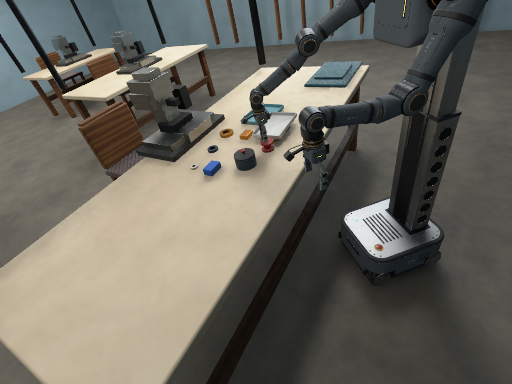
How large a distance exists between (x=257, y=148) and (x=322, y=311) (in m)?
0.984

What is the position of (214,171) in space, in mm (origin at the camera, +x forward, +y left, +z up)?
(1447, 214, 106)

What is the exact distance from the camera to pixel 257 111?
4.539ft

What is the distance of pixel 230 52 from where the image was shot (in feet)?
21.389

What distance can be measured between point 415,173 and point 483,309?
0.792 m

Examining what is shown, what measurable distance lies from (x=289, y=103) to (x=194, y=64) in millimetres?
5116

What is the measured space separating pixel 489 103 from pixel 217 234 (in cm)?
327.6

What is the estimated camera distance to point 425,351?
4.397 feet

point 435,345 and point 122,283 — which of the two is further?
point 435,345

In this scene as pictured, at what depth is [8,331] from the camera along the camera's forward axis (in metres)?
0.962

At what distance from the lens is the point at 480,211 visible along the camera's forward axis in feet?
6.208

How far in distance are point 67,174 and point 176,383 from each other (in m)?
2.943

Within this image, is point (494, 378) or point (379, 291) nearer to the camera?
point (494, 378)

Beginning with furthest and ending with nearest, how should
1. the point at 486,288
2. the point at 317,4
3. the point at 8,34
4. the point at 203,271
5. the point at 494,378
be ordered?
the point at 8,34, the point at 317,4, the point at 486,288, the point at 494,378, the point at 203,271

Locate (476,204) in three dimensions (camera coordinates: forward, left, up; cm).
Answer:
(194.2, -152.4, -8.6)

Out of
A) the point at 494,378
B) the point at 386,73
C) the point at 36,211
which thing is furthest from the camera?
the point at 386,73

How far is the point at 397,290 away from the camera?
1587mm

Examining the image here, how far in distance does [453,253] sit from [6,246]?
3544mm

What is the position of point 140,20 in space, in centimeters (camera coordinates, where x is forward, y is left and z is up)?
(765.6, 314.6, 467.1)

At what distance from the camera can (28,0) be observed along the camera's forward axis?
621.7 cm

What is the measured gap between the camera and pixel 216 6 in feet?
20.955

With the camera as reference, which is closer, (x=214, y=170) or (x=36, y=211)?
(x=214, y=170)

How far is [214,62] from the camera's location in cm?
609.7
